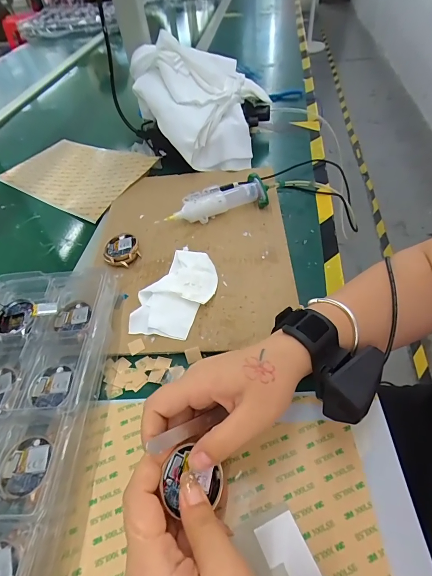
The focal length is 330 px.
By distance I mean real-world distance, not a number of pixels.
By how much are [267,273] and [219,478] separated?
0.748ft

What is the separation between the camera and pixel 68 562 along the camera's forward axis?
0.239 meters

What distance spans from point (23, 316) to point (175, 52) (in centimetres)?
48.2

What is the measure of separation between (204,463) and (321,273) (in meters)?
0.262

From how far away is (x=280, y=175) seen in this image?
51.8cm

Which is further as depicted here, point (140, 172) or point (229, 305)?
point (140, 172)

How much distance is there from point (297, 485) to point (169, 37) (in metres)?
0.646

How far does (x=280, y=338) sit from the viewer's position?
0.257m

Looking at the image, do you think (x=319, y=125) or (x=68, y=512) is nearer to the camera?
(x=68, y=512)

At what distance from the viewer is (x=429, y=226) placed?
152.9cm

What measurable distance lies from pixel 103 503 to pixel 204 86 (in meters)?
0.576

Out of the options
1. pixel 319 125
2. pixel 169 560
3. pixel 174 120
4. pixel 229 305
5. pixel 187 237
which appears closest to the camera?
pixel 169 560

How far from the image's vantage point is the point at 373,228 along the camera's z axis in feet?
4.931

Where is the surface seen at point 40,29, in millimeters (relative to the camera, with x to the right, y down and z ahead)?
(-765, -1125, 1426)

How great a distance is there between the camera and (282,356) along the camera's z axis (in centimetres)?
24.1

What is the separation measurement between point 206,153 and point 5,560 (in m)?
0.510

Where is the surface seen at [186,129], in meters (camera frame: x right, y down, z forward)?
(-0.045, -0.245, 0.507)

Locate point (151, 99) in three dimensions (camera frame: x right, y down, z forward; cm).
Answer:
(-10.3, -29.9, 52.0)

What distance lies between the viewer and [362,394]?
0.233 m

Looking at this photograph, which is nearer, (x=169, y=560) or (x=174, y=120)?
(x=169, y=560)

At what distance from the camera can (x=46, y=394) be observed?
0.962 feet

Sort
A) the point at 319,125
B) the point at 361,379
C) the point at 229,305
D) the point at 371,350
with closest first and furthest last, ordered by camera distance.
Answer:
the point at 361,379, the point at 371,350, the point at 229,305, the point at 319,125

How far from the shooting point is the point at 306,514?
24.3cm
